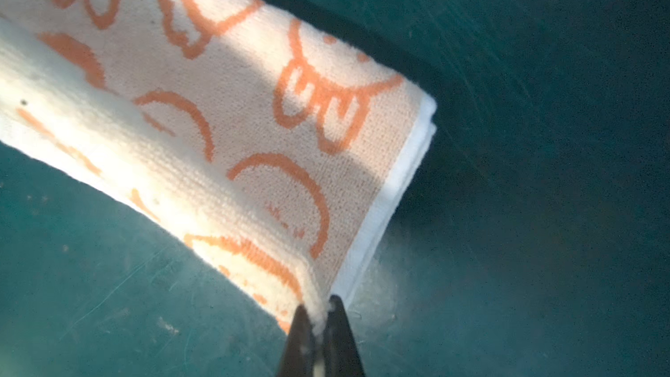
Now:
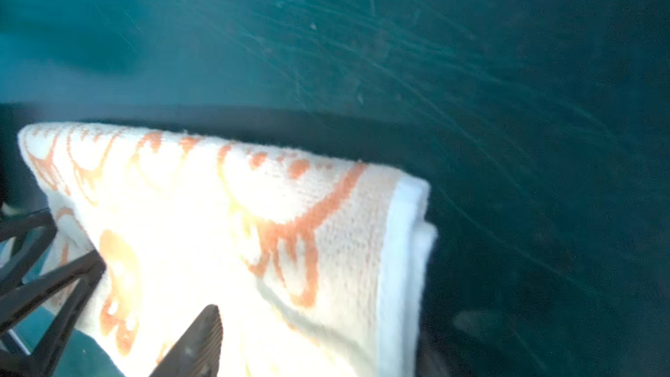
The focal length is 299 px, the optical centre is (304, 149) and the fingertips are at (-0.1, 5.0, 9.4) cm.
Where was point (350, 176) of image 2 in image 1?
[399, 76]
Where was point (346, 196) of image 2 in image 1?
[398, 85]
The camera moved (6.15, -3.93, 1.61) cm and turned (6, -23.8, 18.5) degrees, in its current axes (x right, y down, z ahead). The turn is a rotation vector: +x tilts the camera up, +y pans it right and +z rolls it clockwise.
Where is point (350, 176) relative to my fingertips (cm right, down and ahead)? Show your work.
In image 1: (399, 76)
Lens distortion: small
Without the rotation = (399, 76) rotated by (-6, 23.8, -18.5) degrees = (526, 41)
Parallax in x = 526 − 350 = 176 px
Pixels from centre = 526 − 304 = 222 px
Depth = (focal length × move right − pixels from centre × move ahead) / parallax = (299 × 6.15 − 222 × 1.61) / 176 = (1838.85 − 357.42) / 176 = 1481.43 / 176 = 8.4 cm
Right of the camera = (x − centre x) × depth / focal length = (350 − 304) × 8.4 / 299 = 1.3 cm
Down from the camera = (y − centre y) × depth / focal length = (176 − 149) × 8.4 / 299 = 0.8 cm
Offset = (right, down, depth) − fingertips = (1.3, 0.8, 8.4) − (-0.1, 5.0, 9.4) = (1.4, -4.2, -1.0) cm
Between the fingers? no
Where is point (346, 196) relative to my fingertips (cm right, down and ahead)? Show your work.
In image 1: (398, 85)
Lens distortion: small
Without the rotation = (398, 85) rotated by (-6, 23.8, -18.5) degrees = (529, 51)
Parallax in x = 529 − 346 = 183 px
Pixels from centre = 529 − 304 = 225 px
Depth = (focal length × move right − pixels from centre × move ahead) / parallax = (299 × 6.15 − 225 × 1.61) / 183 = (1838.85 − 362.25) / 183 = 1476.6 / 183 = 8.1 cm
Right of the camera = (x − centre x) × depth / focal length = (346 − 304) × 8.1 / 299 = 1.1 cm
Down from the camera = (y − centre y) × depth / focal length = (196 − 149) × 8.1 / 299 = 1.3 cm
Offset = (right, down, depth) − fingertips = (1.1, 1.3, 8.1) − (-0.1, 5.0, 9.4) = (1.2, -3.7, -1.3) cm
Between the fingers? no
